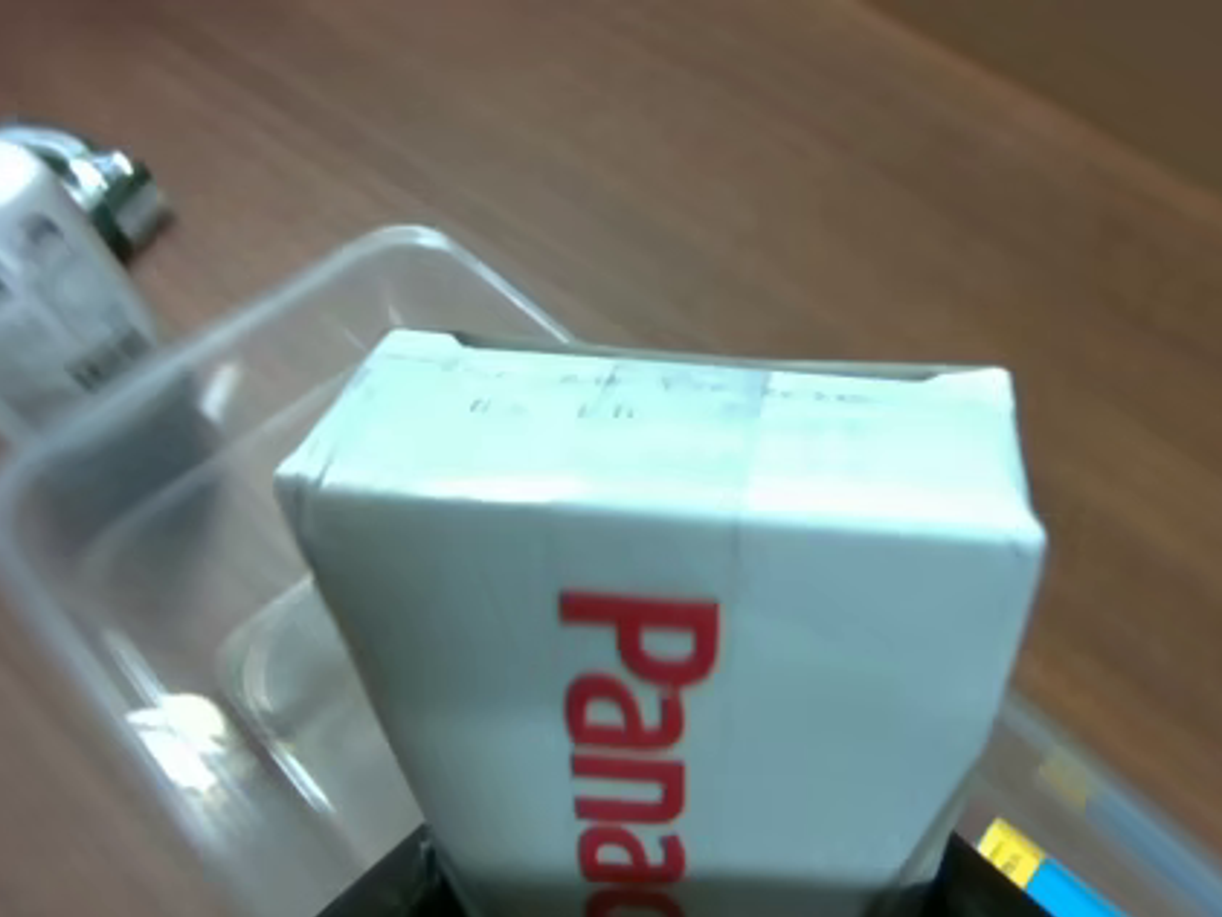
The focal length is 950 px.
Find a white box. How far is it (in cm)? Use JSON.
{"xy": [677, 567], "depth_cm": 5.7}
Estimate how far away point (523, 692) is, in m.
0.06
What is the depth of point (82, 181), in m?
0.35
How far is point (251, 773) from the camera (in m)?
0.27
